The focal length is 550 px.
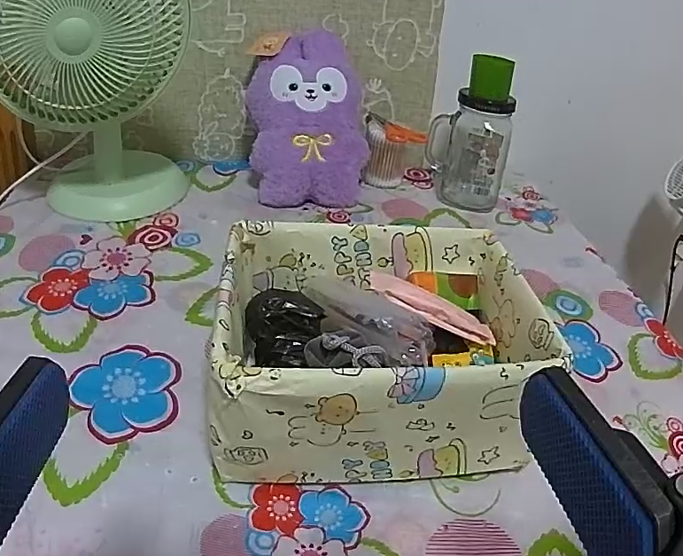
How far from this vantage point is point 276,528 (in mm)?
287

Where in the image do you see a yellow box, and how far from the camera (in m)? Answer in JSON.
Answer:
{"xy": [376, 341], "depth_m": 0.318}

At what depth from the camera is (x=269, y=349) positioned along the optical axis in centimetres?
34.5

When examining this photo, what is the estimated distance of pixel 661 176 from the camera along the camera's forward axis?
2.822ft

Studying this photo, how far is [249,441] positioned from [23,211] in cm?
44.3

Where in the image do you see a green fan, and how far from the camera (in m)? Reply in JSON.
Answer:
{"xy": [83, 49], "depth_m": 0.408}

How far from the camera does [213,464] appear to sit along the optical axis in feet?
1.048

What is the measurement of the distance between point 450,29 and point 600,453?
70.2 centimetres

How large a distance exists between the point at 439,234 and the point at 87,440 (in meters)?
0.284

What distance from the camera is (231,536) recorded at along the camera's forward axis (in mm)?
278

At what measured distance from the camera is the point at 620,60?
0.732 m

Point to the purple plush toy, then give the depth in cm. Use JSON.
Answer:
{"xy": [306, 124], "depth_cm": 59.7}

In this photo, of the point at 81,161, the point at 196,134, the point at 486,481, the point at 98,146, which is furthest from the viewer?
the point at 196,134

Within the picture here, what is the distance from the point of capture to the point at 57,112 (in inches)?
17.74

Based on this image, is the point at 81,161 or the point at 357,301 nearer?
the point at 357,301

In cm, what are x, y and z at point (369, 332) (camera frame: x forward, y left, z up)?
(32.1, -1.7, -3.3)

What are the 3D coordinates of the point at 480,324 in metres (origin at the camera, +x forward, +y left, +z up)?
(0.366, -0.095, -0.033)

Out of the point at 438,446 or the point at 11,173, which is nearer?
the point at 438,446

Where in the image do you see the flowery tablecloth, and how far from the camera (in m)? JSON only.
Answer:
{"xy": [128, 315], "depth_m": 0.426}

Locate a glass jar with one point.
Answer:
[475,155]

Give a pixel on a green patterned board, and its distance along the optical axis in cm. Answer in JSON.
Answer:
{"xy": [314, 4], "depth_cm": 63.2}

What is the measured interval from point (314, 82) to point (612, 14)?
0.490 metres

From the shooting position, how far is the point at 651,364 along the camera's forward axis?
43.6 cm
